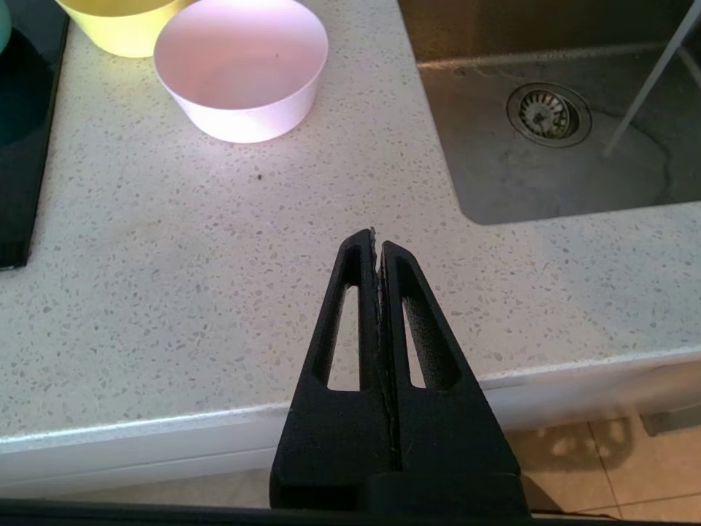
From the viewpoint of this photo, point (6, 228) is 12 inches away.
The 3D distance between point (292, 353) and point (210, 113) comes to 7 inches.
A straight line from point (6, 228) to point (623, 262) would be 16 inches long.
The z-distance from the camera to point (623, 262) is 12 inches.
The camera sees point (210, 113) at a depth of 12 inches.
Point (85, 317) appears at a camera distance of 11 inches.
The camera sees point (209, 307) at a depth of 11 inches.
